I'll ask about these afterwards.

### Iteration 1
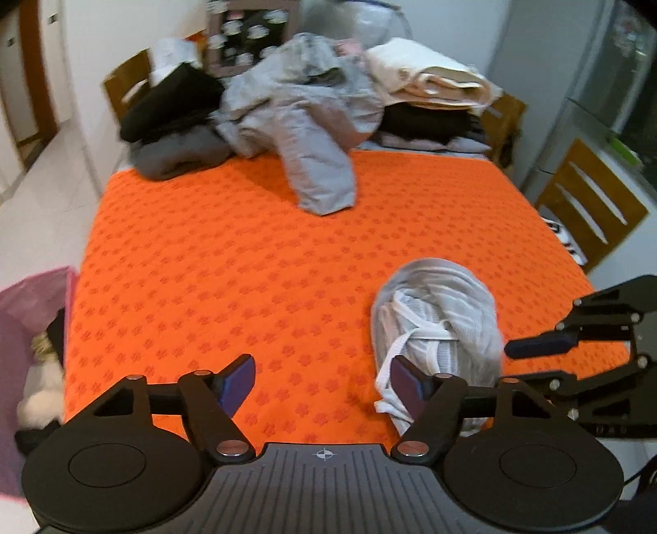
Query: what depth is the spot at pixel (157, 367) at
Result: 24.8 cm.
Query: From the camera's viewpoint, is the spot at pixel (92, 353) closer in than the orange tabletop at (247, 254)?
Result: Yes.

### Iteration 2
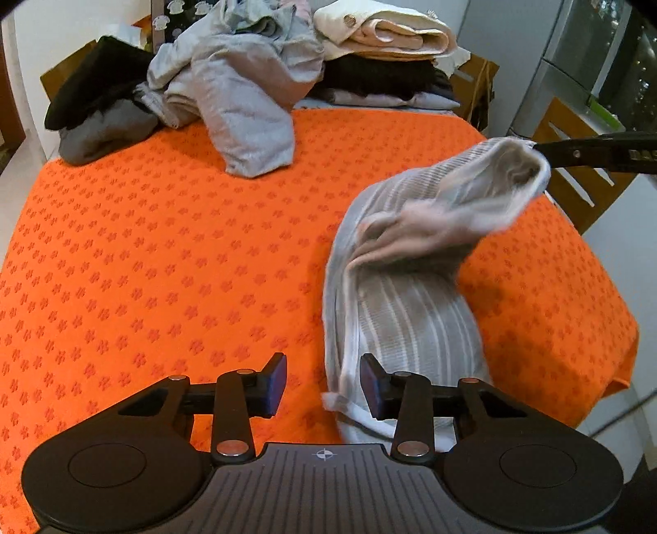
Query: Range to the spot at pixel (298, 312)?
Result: 23.0 cm.
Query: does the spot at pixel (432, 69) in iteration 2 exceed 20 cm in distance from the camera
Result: Yes.
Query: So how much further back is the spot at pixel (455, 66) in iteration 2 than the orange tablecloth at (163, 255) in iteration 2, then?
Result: 65.2 cm.
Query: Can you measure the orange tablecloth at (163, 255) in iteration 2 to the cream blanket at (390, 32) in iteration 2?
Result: 47.3 cm.
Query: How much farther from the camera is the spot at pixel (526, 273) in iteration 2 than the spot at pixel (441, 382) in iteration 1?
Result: 19.9 cm.
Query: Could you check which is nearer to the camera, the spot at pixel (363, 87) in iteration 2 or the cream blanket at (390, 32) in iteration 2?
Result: The cream blanket at (390, 32) in iteration 2.
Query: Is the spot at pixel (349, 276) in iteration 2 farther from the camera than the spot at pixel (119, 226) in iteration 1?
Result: No.
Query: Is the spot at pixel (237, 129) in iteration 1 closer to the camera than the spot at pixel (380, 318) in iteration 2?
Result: No.
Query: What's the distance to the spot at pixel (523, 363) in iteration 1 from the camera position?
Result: 30.3 cm.
